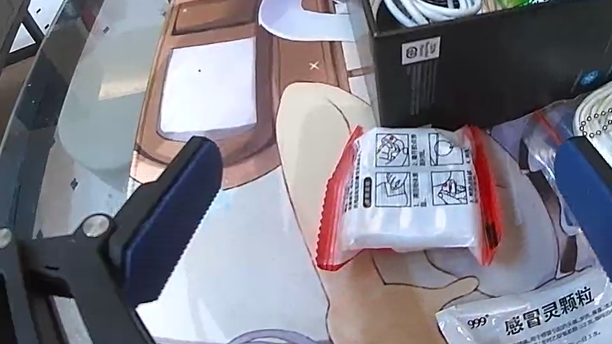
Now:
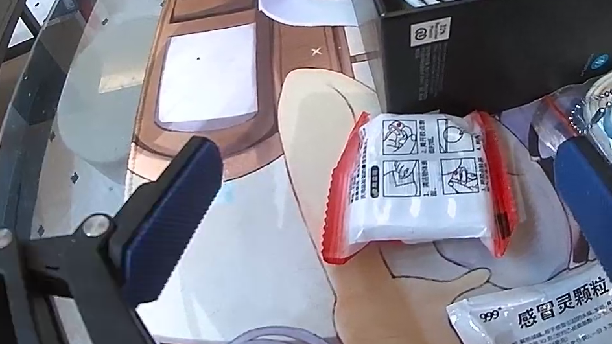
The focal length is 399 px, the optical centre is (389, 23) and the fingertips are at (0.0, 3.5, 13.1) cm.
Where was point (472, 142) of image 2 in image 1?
[462, 156]
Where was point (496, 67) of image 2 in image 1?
[486, 83]
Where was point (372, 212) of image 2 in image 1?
[364, 221]
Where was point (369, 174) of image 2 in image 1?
[362, 185]
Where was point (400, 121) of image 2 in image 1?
[393, 135]
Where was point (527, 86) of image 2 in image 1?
[517, 101]
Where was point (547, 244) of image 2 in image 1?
[534, 254]
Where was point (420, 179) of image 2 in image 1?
[411, 191]
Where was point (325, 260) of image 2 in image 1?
[319, 267]
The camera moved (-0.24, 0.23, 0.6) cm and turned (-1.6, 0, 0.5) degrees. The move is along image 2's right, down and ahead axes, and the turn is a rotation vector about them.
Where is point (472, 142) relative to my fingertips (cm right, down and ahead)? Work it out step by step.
Same point in image 1: (462, 156)
Lens distortion: small
Without the rotation = (462, 156) rotated by (1.6, 0, -0.5) degrees = (462, 143)
Disparity in x = 462 - 472 = -10 px
Pixels from centre = 462 - 389 = 73 px
Depth = (focal length × move right - pixels from centre × move ahead) / disparity = (399 × (-0.24) - 73 × 0.6) / (-10) = (-95.76 - 43.8) / (-10) = -139.56 / (-10) = 14.0 cm
Right of the camera ≈ 3.0 cm
Down from the camera ≈ 4.4 cm
Offset = (right, down, depth) - fingertips = (3.0, 4.4, 14.0) - (0.0, 3.5, 13.1) = (3.0, 0.9, 0.9) cm
Would closing now pinch that exact spot? maybe
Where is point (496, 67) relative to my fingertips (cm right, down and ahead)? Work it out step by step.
Same point in image 1: (486, 83)
Lens distortion: small
Without the rotation = (486, 83) rotated by (1.6, 0, -0.5) degrees = (486, 71)
Disparity in x = 486 - 496 = -10 px
Pixels from centre = 486 - 389 = 97 px
Depth = (focal length × move right - pixels from centre × move ahead) / disparity = (399 × (-0.24) - 97 × 0.6) / (-10) = (-95.76 - 58.2) / (-10) = -153.96 / (-10) = 15.4 cm
Right of the camera = (x - centre x) × depth / focal length = (496 - 389) × 15.4 / 399 = 4.1 cm
Down from the camera = (y - centre y) × depth / focal length = (67 - 23) × 15.4 / 399 = 1.7 cm
Offset = (right, down, depth) - fingertips = (4.1, 1.7, 15.4) - (0.0, 3.5, 13.1) = (4.1, -1.8, 2.3) cm
Would closing now pinch that exact spot? no
